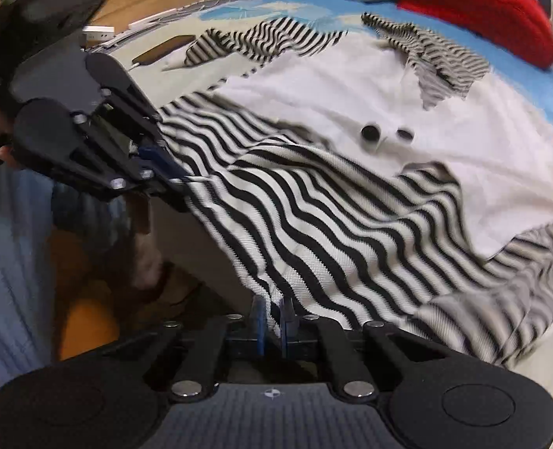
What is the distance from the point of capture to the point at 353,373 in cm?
6.1

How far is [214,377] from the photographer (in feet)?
0.197

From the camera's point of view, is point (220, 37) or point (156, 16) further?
point (156, 16)

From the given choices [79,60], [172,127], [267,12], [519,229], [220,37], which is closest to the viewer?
[79,60]

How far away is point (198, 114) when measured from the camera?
0.330 metres

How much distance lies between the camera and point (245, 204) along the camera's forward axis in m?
0.239

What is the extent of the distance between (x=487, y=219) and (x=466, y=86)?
0.289 meters

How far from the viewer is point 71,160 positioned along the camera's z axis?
6.26 inches

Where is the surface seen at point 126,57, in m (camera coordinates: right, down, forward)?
(-0.396, -0.448, 0.612)

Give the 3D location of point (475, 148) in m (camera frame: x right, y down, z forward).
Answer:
(0.231, -0.091, 0.277)

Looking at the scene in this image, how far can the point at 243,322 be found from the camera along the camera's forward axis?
0.098 m

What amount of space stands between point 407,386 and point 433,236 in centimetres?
20.3

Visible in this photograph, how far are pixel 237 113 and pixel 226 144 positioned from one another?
0.187ft

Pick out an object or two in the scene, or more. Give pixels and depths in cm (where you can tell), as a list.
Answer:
- blue patterned sheet (237, 13): 73.8 cm
- plain white panel (354, 91): 37.0 cm
- red cloth (471, 13)

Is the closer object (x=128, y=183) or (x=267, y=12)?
(x=128, y=183)

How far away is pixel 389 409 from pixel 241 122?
322 mm

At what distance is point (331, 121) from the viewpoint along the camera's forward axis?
0.320 metres

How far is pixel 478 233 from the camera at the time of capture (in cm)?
22.4
